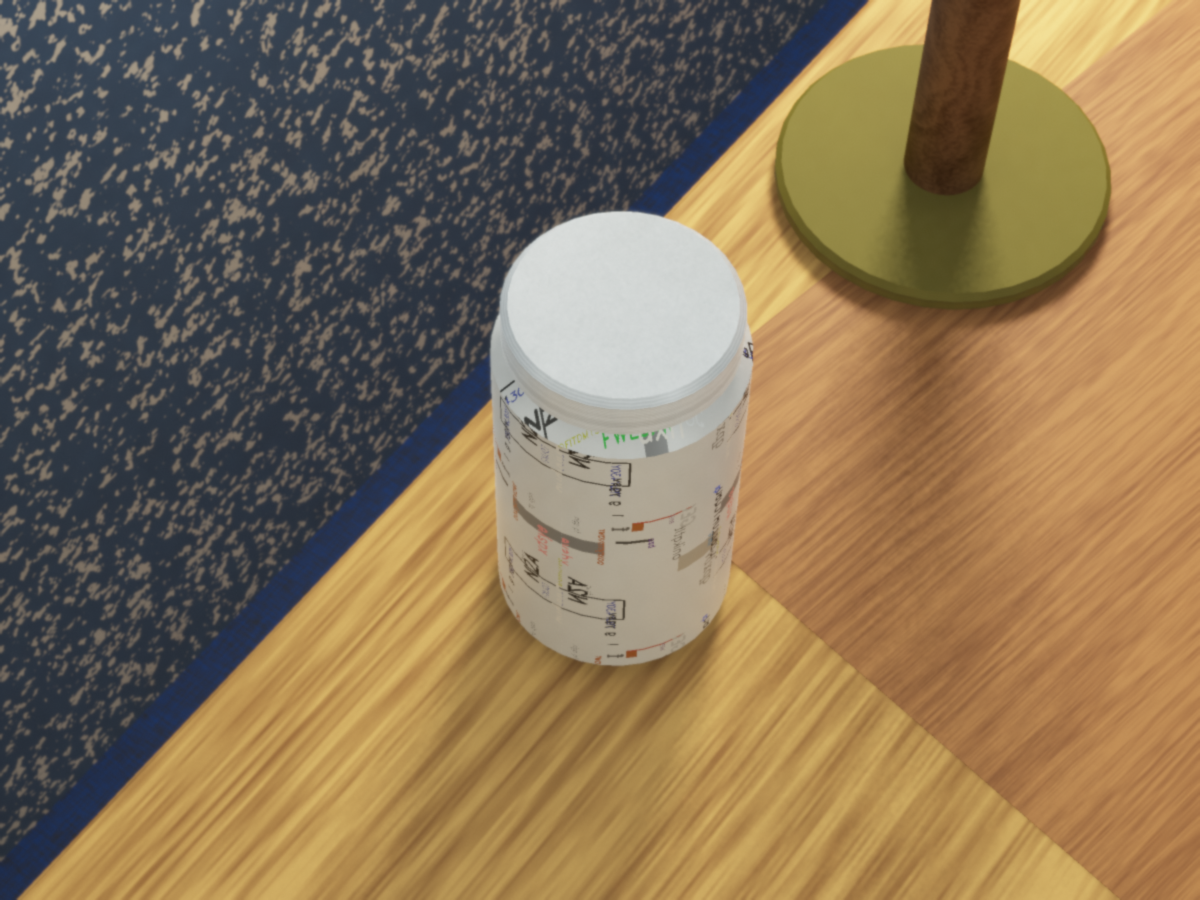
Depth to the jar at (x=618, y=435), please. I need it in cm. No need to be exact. Estimated at 63 cm.
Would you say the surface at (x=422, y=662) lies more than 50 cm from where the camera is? yes
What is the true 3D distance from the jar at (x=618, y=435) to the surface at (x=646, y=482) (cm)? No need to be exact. About 2 cm.
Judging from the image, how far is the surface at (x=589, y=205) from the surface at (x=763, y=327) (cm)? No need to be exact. Roughly 77 cm.
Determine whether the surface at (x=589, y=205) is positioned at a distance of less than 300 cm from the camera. yes
